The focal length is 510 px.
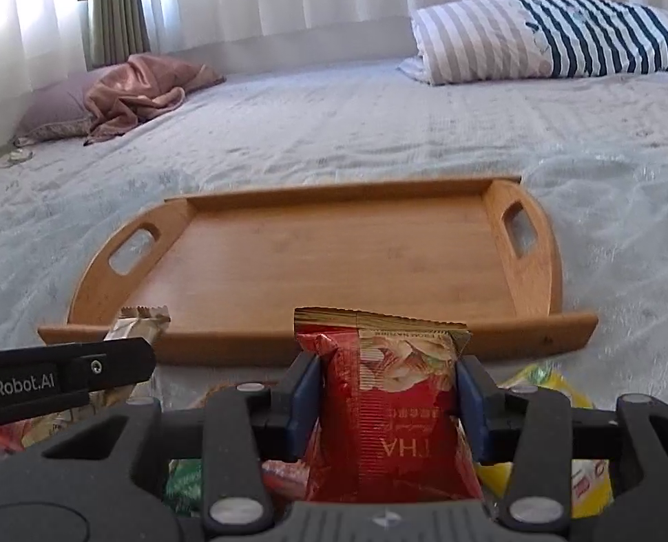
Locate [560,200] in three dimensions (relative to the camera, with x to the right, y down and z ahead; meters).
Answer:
(0.209, -0.065, 0.442)

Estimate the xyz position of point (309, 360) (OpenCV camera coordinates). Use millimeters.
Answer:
(-7, 24, 136)

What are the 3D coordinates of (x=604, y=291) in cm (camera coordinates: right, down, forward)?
(18.3, 1.6, 31.6)

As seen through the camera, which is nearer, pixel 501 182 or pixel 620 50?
pixel 501 182

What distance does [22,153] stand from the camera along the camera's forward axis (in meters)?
1.107

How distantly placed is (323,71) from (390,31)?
299mm

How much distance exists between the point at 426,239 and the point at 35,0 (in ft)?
4.898

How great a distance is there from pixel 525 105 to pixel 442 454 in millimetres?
904

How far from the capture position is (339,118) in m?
0.912

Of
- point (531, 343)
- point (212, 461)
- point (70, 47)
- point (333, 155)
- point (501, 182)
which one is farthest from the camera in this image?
point (70, 47)

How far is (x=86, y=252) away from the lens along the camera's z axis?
18.29 inches

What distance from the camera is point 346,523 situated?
0.186ft

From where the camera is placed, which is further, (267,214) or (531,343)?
(267,214)

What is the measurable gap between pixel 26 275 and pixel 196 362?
0.270 meters

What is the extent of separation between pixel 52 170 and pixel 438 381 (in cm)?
100.1

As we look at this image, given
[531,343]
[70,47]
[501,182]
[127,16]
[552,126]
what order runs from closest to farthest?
[531,343]
[501,182]
[552,126]
[70,47]
[127,16]

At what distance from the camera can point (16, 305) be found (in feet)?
1.357

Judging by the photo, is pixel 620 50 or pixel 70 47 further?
pixel 70 47

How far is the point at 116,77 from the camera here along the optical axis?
1313 millimetres

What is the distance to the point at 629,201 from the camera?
1.393 feet

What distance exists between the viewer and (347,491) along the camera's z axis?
0.121 meters

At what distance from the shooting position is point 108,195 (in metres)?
0.593

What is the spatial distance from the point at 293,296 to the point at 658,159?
47.3cm
